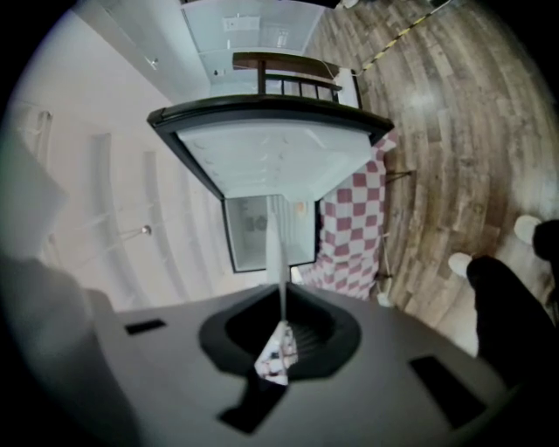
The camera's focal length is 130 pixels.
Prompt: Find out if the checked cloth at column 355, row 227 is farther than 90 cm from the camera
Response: no

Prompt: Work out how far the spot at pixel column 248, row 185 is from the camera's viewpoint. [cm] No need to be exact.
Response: 43 cm from the camera.

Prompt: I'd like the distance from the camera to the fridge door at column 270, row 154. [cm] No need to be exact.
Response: It's about 28 cm away.

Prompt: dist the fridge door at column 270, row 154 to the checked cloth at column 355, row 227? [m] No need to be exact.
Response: Best guess: 0.51 m.

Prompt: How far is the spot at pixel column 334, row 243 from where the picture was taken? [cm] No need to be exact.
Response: Roughly 57 cm.

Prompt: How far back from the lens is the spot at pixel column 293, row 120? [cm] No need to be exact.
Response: The depth is 18 cm.

